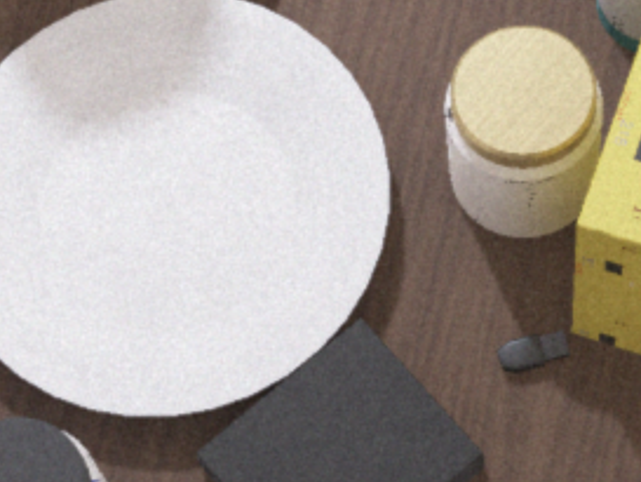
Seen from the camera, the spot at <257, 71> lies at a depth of 1.200 m.
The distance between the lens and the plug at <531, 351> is 1.141 m.
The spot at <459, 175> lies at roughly 1.136 m from the camera.
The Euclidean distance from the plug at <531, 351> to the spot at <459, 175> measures 0.089 m.
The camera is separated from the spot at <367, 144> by 1.172 m.
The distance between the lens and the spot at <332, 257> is 1.160 m.
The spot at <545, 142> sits 1.080 m from the camera.
